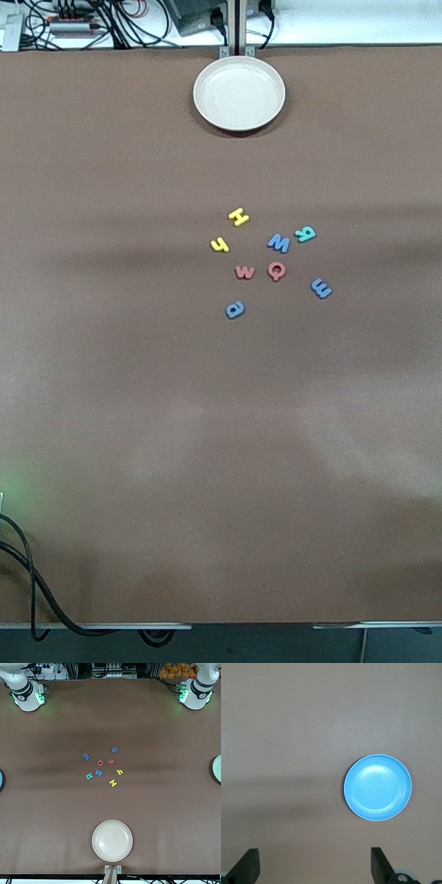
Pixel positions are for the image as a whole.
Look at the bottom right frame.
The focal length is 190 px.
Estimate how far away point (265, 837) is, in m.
0.594
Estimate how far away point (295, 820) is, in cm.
58.6
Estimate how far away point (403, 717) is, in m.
0.542
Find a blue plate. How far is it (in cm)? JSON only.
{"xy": [377, 787], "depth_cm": 56.5}
